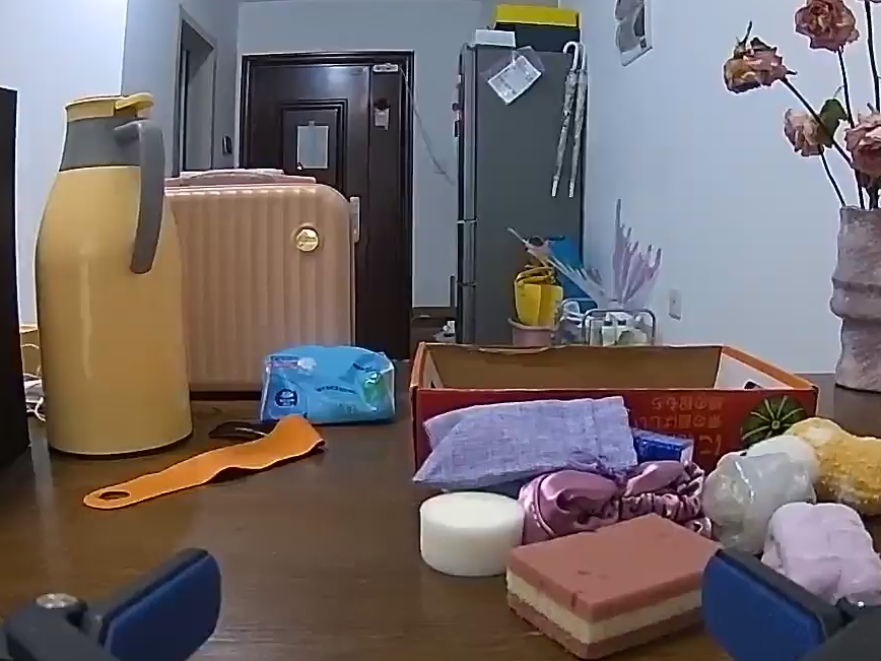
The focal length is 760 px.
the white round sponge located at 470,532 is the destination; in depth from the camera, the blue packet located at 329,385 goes closer
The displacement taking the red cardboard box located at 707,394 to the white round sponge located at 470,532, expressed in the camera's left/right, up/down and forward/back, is 19 cm left, 7 cm down and 16 cm back.
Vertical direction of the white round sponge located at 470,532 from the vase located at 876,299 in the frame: down
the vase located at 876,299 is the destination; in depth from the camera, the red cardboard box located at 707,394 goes farther
